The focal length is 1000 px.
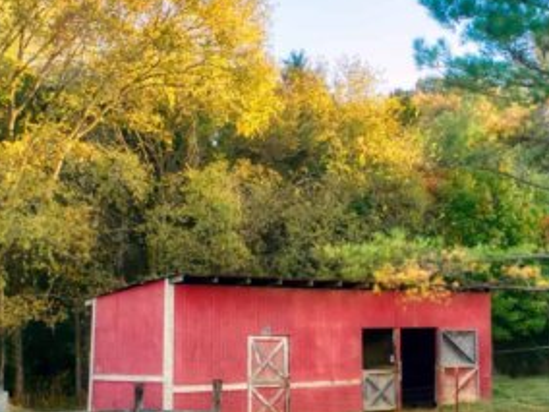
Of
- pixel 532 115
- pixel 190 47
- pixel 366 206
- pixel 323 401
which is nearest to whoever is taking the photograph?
pixel 532 115

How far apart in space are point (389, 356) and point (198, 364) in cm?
804

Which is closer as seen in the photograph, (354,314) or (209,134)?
(354,314)

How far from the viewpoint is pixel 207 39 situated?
87.9 feet

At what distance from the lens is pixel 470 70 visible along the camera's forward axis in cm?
1748

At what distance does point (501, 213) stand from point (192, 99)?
1186cm

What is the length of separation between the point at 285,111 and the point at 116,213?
6.53 m

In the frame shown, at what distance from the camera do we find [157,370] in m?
20.0

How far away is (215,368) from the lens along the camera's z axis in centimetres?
2015

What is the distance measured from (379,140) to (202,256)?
742 cm

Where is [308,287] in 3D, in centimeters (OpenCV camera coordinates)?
(75, 175, 2187)

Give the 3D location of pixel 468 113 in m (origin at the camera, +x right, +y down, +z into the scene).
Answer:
(6.63, -3.16, 33.75)

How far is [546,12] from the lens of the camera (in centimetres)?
1694

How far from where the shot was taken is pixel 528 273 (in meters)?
16.6

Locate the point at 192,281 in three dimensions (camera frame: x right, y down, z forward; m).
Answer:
(-1.56, 1.45, 19.72)

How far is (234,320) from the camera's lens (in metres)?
20.5

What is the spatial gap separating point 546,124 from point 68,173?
15150 millimetres

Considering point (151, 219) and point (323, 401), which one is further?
point (151, 219)

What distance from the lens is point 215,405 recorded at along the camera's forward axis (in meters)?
14.6

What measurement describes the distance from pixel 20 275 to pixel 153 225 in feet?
12.6

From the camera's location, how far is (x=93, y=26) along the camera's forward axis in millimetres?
25591

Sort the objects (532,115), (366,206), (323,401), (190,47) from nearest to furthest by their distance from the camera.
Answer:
1. (532,115)
2. (323,401)
3. (190,47)
4. (366,206)

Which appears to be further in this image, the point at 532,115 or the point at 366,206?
the point at 366,206
